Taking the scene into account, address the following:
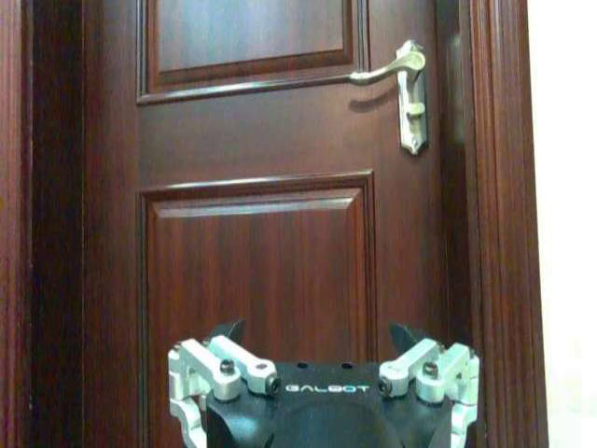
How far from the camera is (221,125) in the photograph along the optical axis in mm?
586

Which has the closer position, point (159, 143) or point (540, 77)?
point (540, 77)

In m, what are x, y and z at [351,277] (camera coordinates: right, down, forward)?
(0.086, 0.065, 0.542)

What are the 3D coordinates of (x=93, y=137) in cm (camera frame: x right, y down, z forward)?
(-43.0, -14.1, 62.3)

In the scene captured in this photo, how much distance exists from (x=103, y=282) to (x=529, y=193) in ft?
2.430

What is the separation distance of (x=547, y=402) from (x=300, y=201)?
1.382 ft

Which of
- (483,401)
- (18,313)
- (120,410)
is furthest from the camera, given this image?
(120,410)

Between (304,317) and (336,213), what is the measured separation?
153 mm

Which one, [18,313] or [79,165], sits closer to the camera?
[18,313]

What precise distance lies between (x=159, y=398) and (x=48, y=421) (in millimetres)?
185

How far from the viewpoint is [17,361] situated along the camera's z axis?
507mm

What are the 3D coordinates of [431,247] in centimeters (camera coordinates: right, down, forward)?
(22.1, 2.4, 52.1)

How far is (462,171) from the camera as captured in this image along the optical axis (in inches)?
18.31

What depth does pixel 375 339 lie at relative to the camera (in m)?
0.531

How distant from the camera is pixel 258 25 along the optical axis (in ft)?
1.915

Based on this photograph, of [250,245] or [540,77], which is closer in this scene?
[540,77]

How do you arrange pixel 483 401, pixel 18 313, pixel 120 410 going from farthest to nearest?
pixel 120 410 → pixel 18 313 → pixel 483 401

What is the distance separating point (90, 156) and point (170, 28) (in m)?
0.255

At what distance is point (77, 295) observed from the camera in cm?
60.4

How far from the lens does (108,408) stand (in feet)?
1.958

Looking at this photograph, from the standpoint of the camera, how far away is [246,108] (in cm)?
58.1

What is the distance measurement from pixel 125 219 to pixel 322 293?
1.335 ft

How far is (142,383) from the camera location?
1.933 ft
